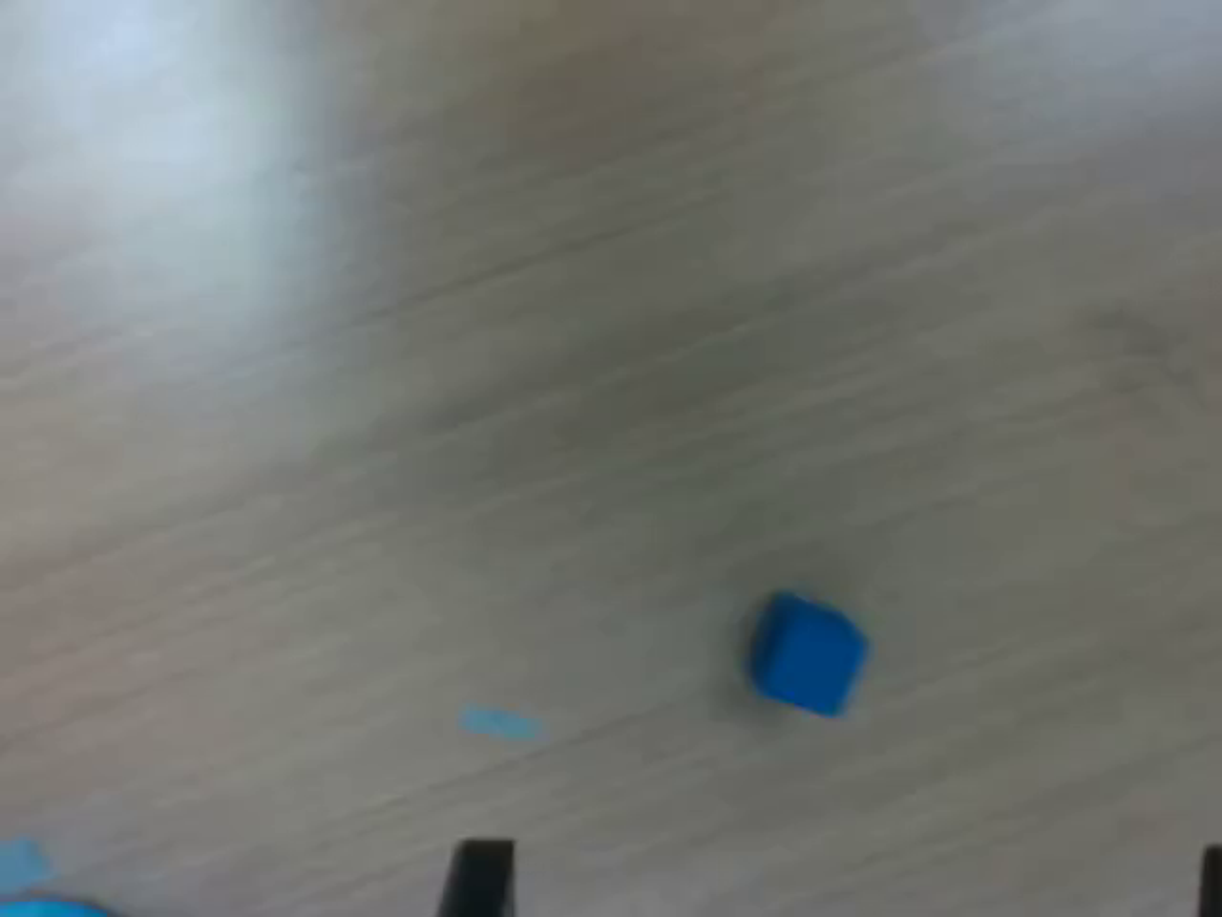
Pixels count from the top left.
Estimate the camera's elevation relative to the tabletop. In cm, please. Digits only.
34.1

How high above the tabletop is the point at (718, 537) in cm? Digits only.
0.0

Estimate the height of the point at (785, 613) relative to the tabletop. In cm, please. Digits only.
1.8

